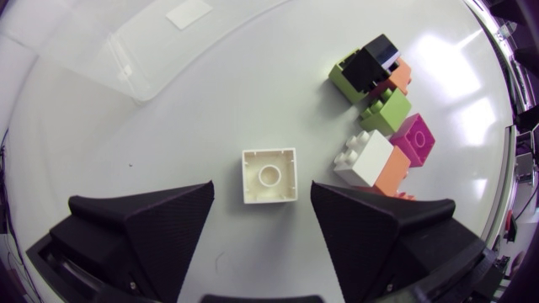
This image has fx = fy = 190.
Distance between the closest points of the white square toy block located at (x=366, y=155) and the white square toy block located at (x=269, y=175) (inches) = 1.2
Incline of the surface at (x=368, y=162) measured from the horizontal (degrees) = 0
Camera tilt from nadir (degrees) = 7
